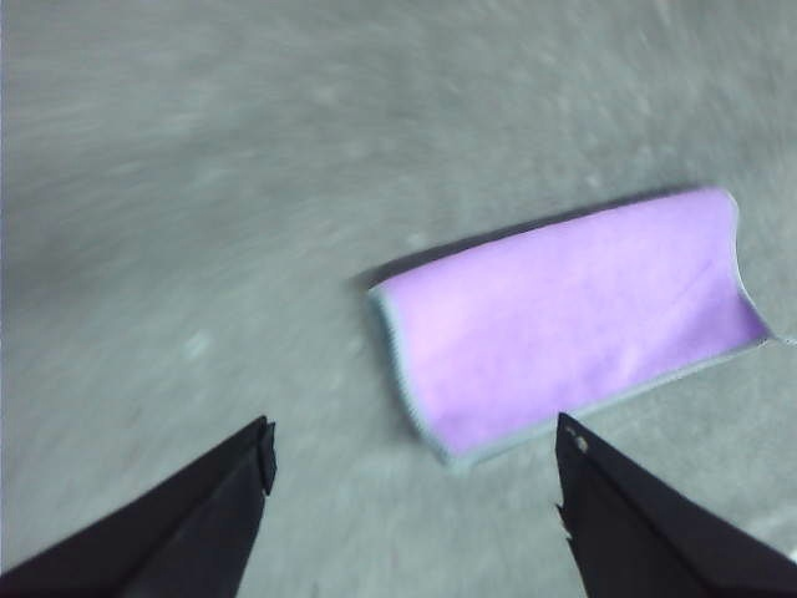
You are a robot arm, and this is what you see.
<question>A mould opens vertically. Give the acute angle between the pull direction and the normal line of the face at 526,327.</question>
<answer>7°</answer>
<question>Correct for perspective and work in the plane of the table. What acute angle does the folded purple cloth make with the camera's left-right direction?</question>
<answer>16°</answer>
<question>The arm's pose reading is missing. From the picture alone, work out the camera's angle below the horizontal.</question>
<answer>70°</answer>
